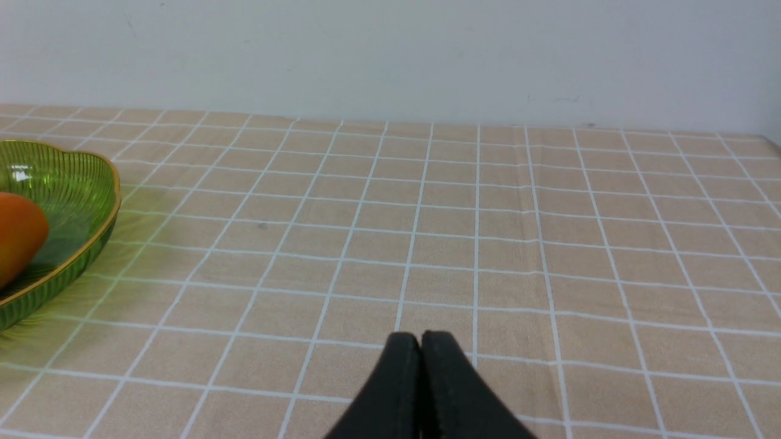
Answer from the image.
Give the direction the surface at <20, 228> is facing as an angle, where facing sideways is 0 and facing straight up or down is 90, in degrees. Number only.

16

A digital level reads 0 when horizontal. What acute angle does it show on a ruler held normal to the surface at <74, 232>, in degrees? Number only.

83

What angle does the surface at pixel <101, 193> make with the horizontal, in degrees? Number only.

55

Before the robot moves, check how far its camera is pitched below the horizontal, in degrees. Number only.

35

